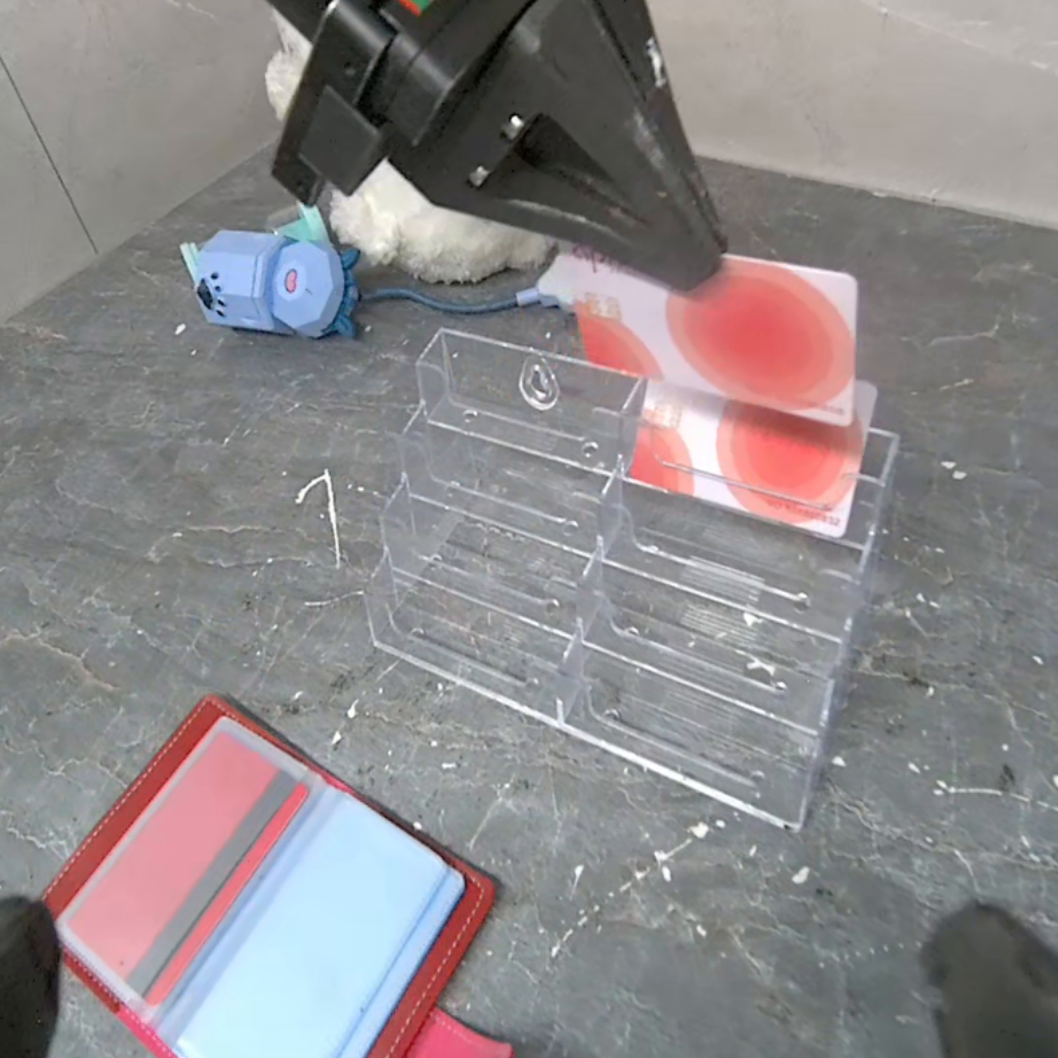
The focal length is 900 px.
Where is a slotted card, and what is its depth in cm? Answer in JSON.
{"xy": [781, 458], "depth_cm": 34.2}
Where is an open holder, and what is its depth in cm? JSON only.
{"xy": [330, 987], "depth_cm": 31.3}
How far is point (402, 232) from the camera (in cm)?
56.8
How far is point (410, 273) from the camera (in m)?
0.602
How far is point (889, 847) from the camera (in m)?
0.324
